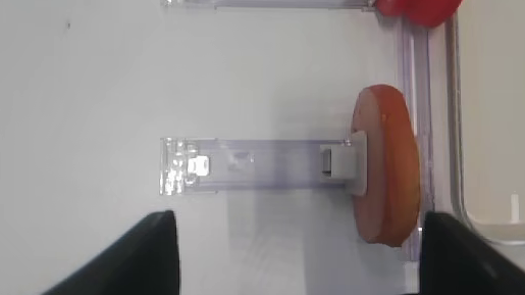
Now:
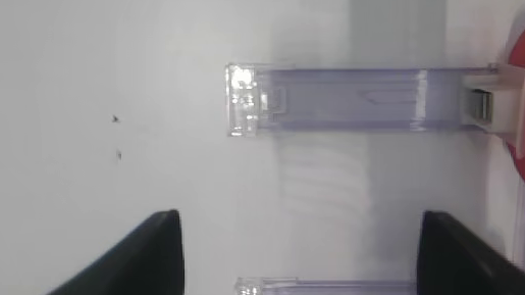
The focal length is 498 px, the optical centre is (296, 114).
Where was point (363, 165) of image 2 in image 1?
[270, 36]
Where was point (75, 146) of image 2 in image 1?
[28, 13]
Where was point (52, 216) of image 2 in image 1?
out of view
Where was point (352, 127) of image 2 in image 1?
[260, 4]
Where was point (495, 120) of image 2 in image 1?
out of view
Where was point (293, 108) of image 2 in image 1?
out of view
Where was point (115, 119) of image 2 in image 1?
out of view
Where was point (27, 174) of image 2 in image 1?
out of view
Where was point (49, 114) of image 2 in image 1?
out of view
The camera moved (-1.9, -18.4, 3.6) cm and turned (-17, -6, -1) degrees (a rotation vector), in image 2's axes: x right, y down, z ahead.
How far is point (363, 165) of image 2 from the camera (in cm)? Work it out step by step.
In image 1: (270, 36)
Lens distortion: small
Corrected for the turn = (270, 36) rotated by (17, 6, 1) degrees = (325, -128)
Shift in y = -128 - 165 = -293 px
Pixels from centre = -128 - 114 = -242 px
Depth = (focal length * move down - pixels from centre * move ahead) / shift = (498 * (-18.4) - (-242) * 3.6) / (-293) = (-9163.2 - (-871.2)) / (-293) = -8292 / (-293) = 28.3 cm
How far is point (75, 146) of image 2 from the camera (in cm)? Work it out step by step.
In image 1: (28, 13)
Lens distortion: small
Corrected for the turn = (28, 13) rotated by (17, 6, 1) degrees = (70, -151)
Shift in y = -151 - 146 = -297 px
Pixels from centre = -151 - 114 = -265 px
Depth = (focal length * move down - pixels from centre * move ahead) / shift = (498 * (-18.4) - (-265) * 3.6) / (-297) = (-9163.2 - (-954)) / (-297) = -8209.2 / (-297) = 27.6 cm
